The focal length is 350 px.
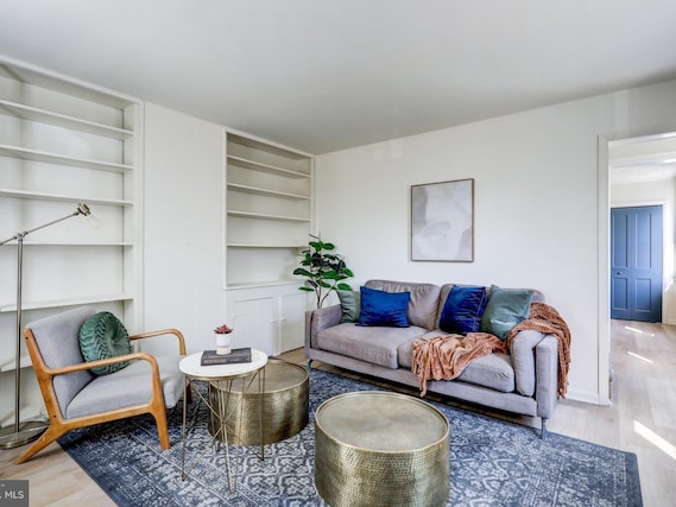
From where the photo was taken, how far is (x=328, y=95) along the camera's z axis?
2.89 metres

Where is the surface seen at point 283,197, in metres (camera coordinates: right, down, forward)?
(-0.72, -0.73, 4.62)

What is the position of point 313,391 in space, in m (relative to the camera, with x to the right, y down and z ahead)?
(-0.22, 1.19, 3.03)

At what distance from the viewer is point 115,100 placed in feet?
9.44

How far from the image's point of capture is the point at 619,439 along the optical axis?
2310 millimetres

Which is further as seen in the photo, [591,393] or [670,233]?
[670,233]

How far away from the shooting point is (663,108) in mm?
2709

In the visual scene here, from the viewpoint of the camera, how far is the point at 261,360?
6.83 ft

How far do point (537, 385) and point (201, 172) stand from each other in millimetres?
3269

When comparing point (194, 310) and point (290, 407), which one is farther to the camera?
point (194, 310)

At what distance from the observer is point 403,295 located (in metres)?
3.45

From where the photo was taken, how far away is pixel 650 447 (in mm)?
2226

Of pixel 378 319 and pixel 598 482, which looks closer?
pixel 598 482

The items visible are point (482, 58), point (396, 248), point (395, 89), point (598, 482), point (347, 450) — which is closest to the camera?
point (347, 450)

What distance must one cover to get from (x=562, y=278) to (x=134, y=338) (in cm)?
349

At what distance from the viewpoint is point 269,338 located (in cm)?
401

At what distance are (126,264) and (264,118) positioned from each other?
1.84m

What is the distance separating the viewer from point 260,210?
4346 millimetres

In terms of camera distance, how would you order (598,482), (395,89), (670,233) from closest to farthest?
(598,482) < (395,89) < (670,233)

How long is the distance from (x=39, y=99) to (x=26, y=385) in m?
2.19

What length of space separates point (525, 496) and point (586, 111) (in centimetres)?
287

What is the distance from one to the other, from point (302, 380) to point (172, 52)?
2298 millimetres

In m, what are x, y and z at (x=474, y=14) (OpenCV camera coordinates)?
(0.72, -1.27, 1.90)
